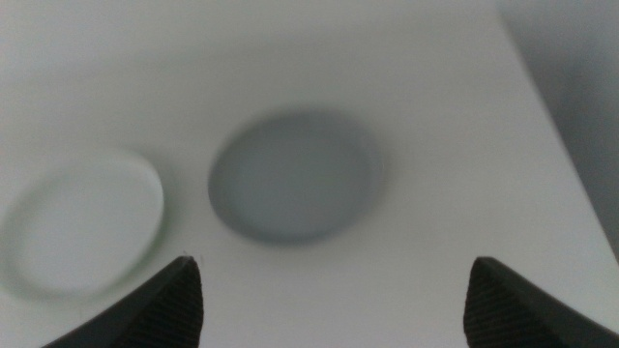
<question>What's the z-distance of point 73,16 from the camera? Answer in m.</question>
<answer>0.608</answer>
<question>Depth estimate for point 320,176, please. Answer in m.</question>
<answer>0.457</answer>
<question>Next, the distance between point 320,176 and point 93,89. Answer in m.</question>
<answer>0.348</answer>
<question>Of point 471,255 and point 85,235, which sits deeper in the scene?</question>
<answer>point 85,235</answer>
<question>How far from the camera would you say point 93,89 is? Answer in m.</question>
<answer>0.589</answer>
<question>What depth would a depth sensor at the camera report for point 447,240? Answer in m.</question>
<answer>0.408</answer>
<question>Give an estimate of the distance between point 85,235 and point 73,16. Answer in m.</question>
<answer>0.332</answer>
